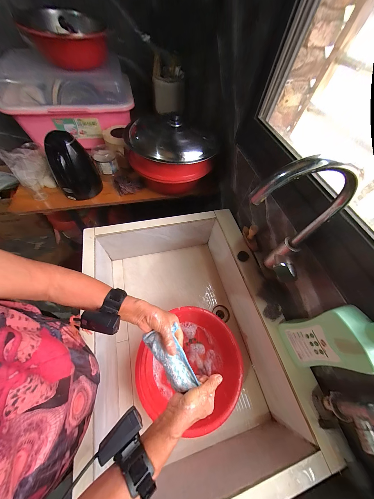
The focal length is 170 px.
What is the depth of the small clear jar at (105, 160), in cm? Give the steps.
Opposite edges: (98, 146), (113, 175)
Actual size ≈ 13.4 cm
Apparent size = √((113 - 98)² + (175 - 146)²) = 33 px
Distance = focal length × actual size / apparent size = 170 × 13.4 / 33 = 69.0 cm
